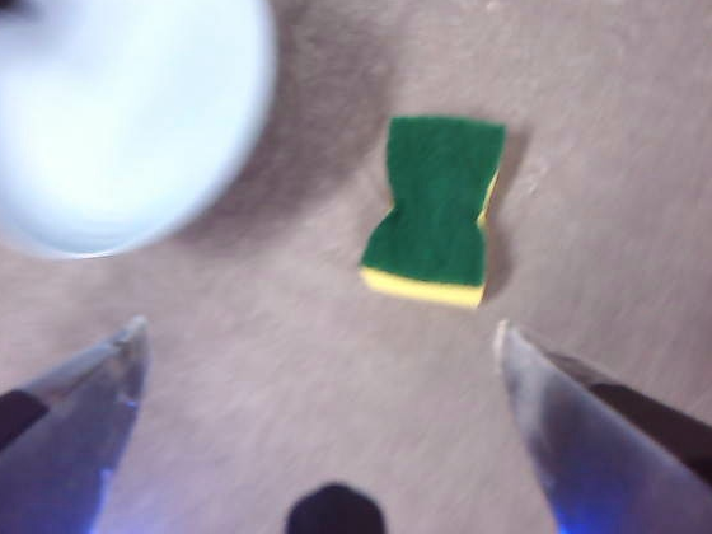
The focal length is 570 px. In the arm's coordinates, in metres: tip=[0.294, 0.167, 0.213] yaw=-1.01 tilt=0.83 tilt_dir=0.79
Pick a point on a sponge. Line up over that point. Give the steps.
Sponge: at (425, 253)
Where the gripper would land: (413, 425)
Gap right in the picture: about 0.015 m
Gap up in the picture: about 0.084 m
Picture right, in the arm's axes = (cos(yaw), sin(yaw)) = (cos(-1.01), sin(-1.01)) = (0.532, -0.847)
Picture up, in the arm's axes = (-sin(yaw), cos(yaw)) = (0.847, 0.532)
Move = gap right * picture right + gap up * picture up = 0.015 * (0.532, -0.847) + 0.084 * (0.847, 0.532) = (0.079, 0.032) m
Goal = tip + move = (0.294, 0.167) + (0.079, 0.032) = (0.373, 0.199) m
Distance to move = sqrt(0.079^2 + 0.032^2) = 0.085 m
Lined up before moving (within 0.02 m)? 0.085 >= 0.02, so no
